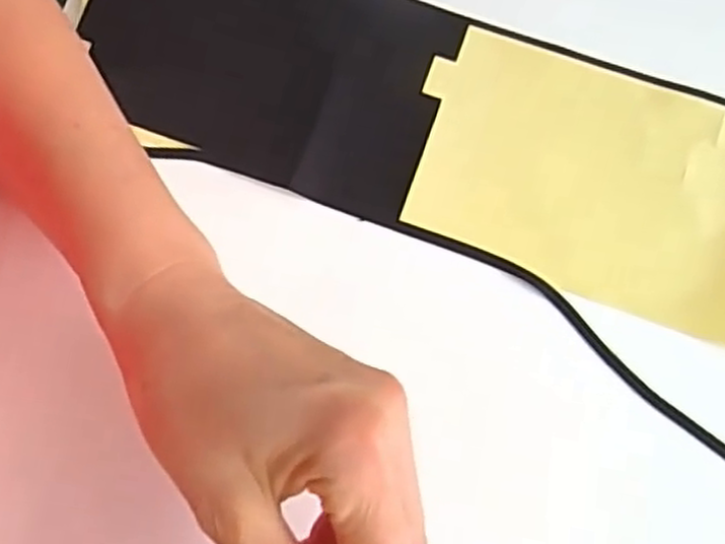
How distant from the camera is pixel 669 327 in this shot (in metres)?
0.34

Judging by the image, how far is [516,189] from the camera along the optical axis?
0.34 meters

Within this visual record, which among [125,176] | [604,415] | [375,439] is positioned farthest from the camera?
[604,415]

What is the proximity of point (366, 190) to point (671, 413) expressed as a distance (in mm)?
155

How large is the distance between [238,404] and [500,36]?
22.7 centimetres

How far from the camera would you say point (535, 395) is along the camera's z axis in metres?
0.34

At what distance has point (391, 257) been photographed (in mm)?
338

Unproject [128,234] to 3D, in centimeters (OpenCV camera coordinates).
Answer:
(-7.7, -1.2, 24.6)

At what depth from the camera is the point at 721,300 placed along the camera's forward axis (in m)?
0.34

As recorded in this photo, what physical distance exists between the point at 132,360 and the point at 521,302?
17.2 cm

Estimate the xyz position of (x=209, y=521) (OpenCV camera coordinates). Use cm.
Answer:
(-4.6, 7.4, 22.6)

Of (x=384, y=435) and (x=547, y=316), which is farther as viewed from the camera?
(x=547, y=316)

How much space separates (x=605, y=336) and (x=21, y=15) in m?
0.27

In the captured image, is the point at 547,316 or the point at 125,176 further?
the point at 547,316

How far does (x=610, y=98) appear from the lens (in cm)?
35.9

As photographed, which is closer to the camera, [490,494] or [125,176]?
[125,176]

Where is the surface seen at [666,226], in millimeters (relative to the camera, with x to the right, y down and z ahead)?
(132, -20, 348)

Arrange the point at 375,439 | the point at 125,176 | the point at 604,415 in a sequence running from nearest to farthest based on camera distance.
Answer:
the point at 375,439 < the point at 125,176 < the point at 604,415

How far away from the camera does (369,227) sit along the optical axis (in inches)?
13.18

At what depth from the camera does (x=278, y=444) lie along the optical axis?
0.21 metres

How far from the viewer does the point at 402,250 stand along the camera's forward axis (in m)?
0.34

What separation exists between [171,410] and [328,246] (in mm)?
132

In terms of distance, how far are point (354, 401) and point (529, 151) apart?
17.7 centimetres
